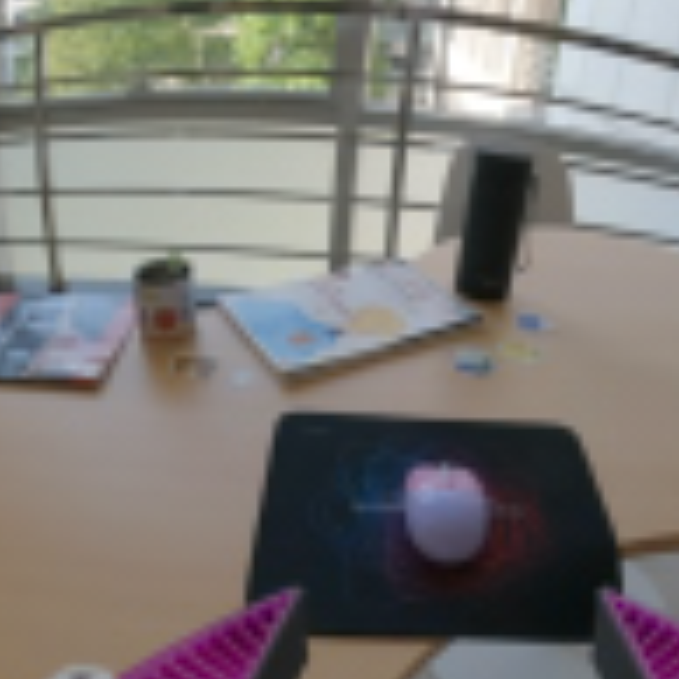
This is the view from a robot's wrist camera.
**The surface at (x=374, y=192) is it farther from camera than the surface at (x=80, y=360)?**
yes

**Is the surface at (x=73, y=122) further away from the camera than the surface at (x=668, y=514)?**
yes

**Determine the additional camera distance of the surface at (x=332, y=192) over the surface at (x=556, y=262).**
101.3 cm

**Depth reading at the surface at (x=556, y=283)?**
90.9 cm

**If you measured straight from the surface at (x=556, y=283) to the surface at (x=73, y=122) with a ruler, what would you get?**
181.6 cm

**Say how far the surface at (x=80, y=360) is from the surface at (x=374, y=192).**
147.2 cm

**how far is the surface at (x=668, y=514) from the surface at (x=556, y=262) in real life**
58.2 cm

